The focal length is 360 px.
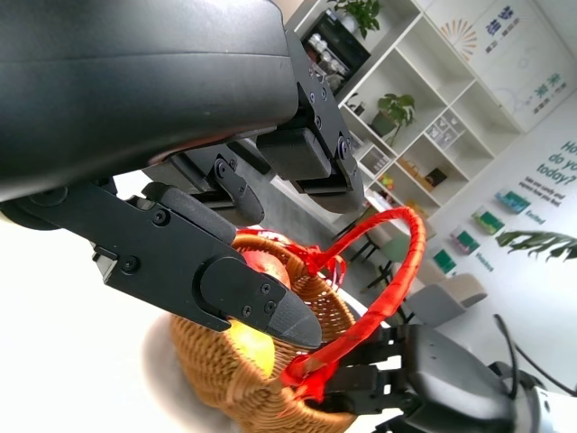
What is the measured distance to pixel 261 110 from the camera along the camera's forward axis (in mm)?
87

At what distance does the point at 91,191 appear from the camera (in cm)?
7.7

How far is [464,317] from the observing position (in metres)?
2.877

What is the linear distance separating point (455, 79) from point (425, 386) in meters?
3.843

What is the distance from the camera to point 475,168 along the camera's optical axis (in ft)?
12.362

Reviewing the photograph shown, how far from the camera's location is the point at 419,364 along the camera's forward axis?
0.242 metres

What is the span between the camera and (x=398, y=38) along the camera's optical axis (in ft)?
10.273

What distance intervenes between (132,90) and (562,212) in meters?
3.415

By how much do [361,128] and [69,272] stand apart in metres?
3.533

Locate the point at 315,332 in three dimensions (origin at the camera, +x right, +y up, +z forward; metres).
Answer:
(0.008, -0.042, 0.129)

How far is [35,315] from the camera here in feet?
0.856

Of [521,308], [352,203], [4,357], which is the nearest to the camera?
[352,203]

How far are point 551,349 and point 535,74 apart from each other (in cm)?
245.0

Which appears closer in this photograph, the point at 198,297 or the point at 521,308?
the point at 198,297

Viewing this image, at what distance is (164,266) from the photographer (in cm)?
9.0

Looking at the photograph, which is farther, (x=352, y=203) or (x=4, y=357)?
(x=4, y=357)

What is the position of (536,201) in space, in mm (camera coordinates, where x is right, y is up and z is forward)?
(2046, 126, 2976)

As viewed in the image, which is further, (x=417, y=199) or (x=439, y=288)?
(x=417, y=199)

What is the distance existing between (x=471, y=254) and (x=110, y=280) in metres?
3.523

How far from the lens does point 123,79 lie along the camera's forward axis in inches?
2.40

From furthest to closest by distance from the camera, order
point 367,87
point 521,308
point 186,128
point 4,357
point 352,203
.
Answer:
point 367,87, point 521,308, point 4,357, point 352,203, point 186,128

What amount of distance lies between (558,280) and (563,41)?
218.1 cm

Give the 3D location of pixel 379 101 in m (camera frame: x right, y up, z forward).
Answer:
(0.851, 1.145, 3.544)
